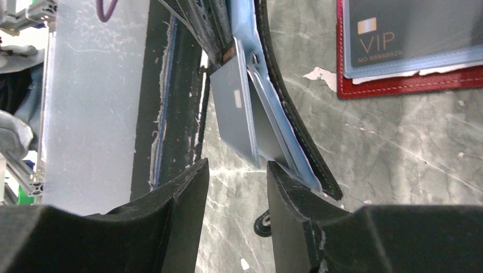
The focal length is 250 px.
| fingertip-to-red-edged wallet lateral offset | 0.125m right. |
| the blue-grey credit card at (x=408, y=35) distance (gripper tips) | 0.128m. |
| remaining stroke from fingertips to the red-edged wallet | 0.028m. |
